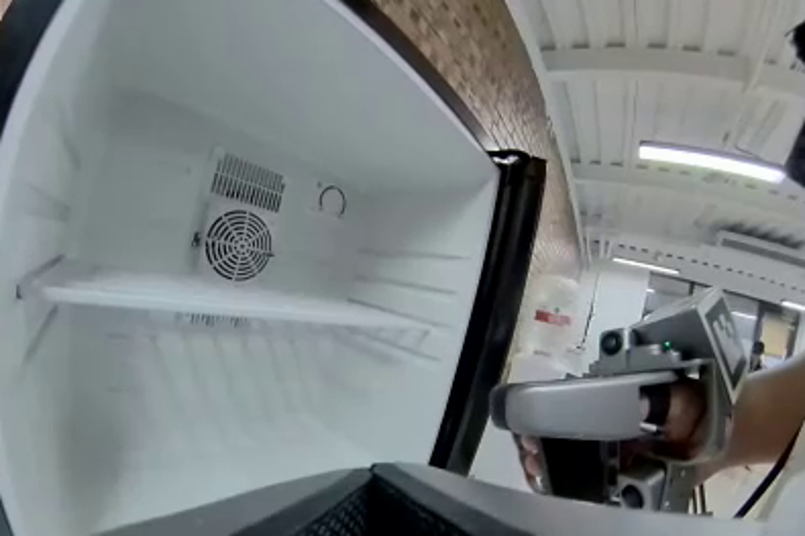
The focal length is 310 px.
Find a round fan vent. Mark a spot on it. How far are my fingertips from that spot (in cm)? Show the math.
Where the fingertips would meet: at (387, 454), depth ≈ 11.0 cm
Round fan vent: at (237, 241), depth ≈ 33.1 cm
Forward = object depth − fingertip depth = 33.1 − 11.0 = 22.1 cm
Right of the fingertips ≈ -15.5 cm
Down from the fingertips ≈ -13.5 cm
Straight-line distance = √(forward² + right² + down²) = √(22.1² + (-15.5)² + (-13.5)²) = 30.2 cm
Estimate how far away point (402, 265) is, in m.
0.403
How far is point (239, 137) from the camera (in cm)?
29.4
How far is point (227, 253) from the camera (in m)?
0.324
